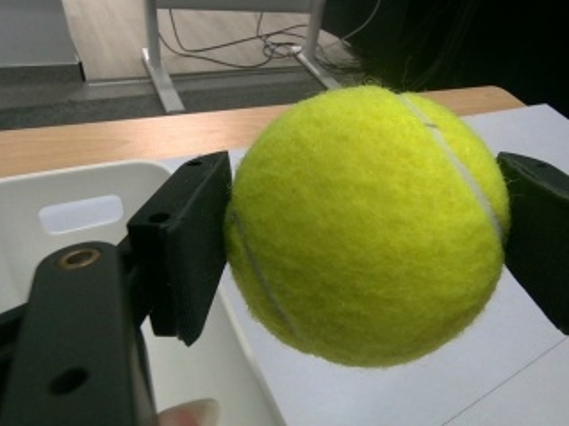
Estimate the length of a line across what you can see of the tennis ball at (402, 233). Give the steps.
True size ~ 6.2 cm
Opposite edges: (233, 198), (502, 255)
Apparent size = sqrt((502 - 233)**2 + (255 - 198)**2) = 275 px
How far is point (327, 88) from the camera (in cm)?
204.8
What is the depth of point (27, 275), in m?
0.22
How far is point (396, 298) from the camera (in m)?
0.08
